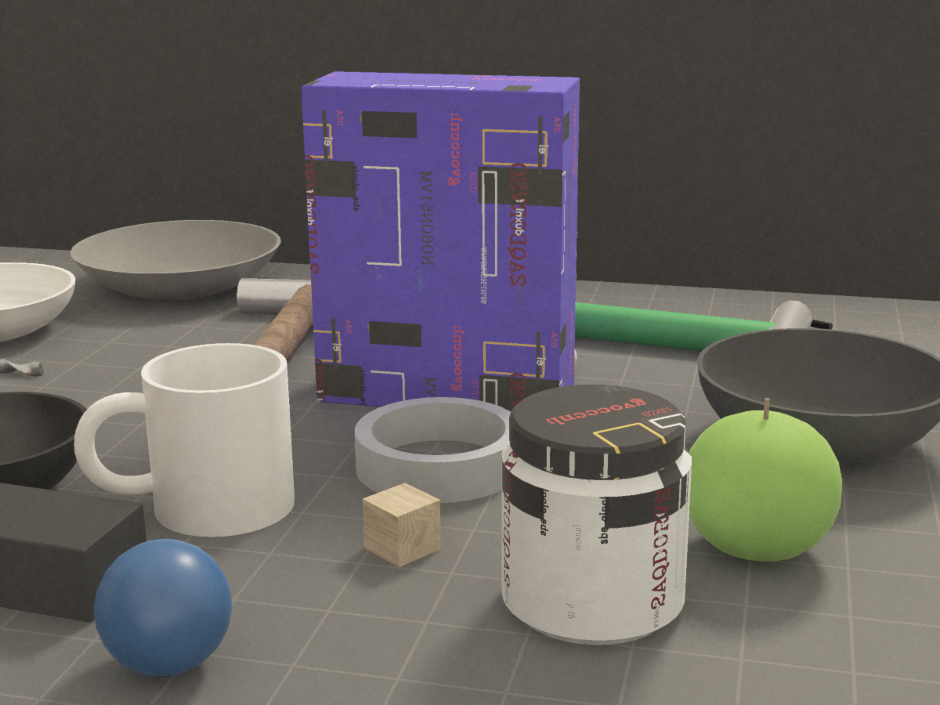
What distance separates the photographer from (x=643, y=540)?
22.58 inches

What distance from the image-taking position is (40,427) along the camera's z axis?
77.8 centimetres

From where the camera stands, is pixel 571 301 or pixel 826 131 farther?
pixel 826 131

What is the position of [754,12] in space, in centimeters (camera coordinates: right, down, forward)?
(26.5, -31.7, 126.2)

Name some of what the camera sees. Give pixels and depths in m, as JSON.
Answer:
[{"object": "jar", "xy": [595, 513], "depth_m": 0.565}]

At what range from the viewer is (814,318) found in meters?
1.022

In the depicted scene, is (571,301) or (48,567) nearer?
(48,567)

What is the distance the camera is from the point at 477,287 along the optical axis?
2.683ft

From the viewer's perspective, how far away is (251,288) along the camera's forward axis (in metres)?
1.031

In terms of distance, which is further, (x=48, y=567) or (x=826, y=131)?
(x=826, y=131)

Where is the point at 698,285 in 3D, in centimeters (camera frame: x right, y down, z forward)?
(22.9, -6.7, 136.0)

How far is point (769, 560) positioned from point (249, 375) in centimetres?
29.1

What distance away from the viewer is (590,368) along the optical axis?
923mm

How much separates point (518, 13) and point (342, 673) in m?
0.878

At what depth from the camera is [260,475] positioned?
2.270ft

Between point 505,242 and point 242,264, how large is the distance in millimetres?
315

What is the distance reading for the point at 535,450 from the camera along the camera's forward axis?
573mm

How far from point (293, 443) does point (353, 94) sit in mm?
209
